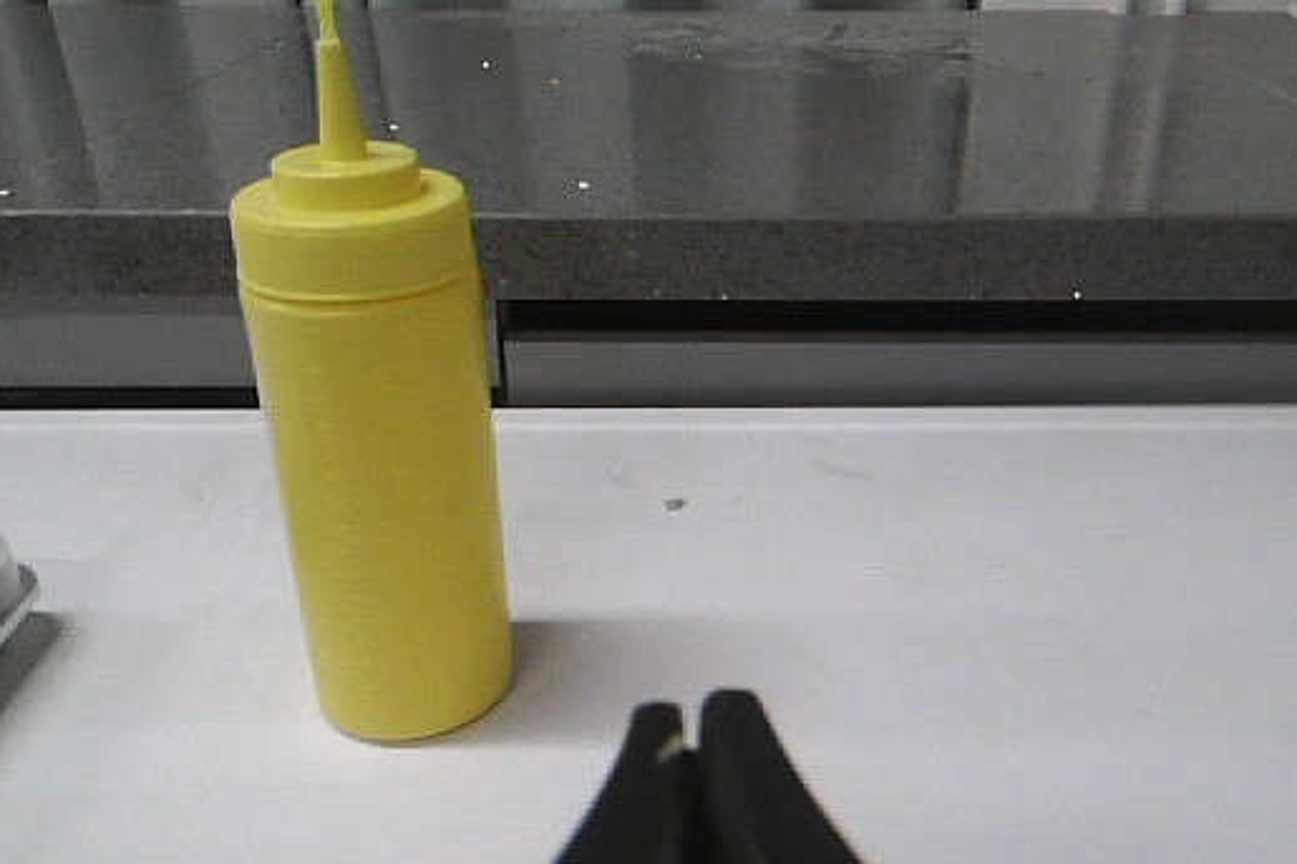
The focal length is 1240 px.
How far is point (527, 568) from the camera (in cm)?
46.8
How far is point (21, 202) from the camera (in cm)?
55.4
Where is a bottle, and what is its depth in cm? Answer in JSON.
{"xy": [358, 268], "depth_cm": 30.9}
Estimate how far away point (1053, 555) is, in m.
0.476
